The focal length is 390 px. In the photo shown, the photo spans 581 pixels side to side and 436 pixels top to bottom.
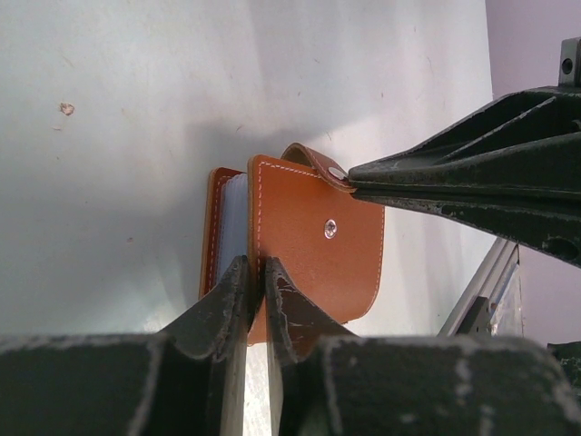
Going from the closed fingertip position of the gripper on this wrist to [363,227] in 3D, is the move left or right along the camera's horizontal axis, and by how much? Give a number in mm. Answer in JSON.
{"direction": "right", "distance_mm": 49}

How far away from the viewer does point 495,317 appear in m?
0.505

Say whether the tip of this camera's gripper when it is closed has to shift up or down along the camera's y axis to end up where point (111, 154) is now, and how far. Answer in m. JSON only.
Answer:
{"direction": "up", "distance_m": 0.040}

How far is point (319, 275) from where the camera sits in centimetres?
17.4

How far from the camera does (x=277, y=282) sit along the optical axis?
0.115m

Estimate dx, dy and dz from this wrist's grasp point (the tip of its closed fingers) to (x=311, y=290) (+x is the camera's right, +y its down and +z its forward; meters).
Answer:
(0.022, 0.013, 0.022)

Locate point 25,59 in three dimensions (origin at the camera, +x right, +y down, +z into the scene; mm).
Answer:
(-76, -46, 106)

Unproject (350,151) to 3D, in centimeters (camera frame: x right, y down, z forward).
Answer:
(3.7, -4.1, 24.6)

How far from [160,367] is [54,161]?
0.340ft

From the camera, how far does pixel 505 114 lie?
16.9 cm

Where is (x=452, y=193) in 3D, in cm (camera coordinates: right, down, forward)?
(5.9, -0.9, 14.8)

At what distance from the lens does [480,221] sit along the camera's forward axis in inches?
5.63

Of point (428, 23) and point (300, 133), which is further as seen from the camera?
point (428, 23)

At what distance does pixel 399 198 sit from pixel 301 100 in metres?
0.082

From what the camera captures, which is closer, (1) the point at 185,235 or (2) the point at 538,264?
(1) the point at 185,235

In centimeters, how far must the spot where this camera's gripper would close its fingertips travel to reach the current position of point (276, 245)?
1.1

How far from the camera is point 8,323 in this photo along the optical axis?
0.104 m

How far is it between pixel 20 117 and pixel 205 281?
0.282 ft

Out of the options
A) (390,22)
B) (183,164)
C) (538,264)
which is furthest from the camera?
(538,264)

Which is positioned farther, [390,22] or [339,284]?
[390,22]

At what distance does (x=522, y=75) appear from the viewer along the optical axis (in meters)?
0.543

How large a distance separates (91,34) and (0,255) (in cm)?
7.4

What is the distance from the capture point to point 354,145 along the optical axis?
249 mm

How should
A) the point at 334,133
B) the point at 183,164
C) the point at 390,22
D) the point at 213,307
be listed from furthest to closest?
the point at 390,22 > the point at 334,133 > the point at 183,164 > the point at 213,307

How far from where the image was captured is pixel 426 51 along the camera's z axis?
1.110ft

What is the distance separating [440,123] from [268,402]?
292 millimetres

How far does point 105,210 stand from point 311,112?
5.00 inches
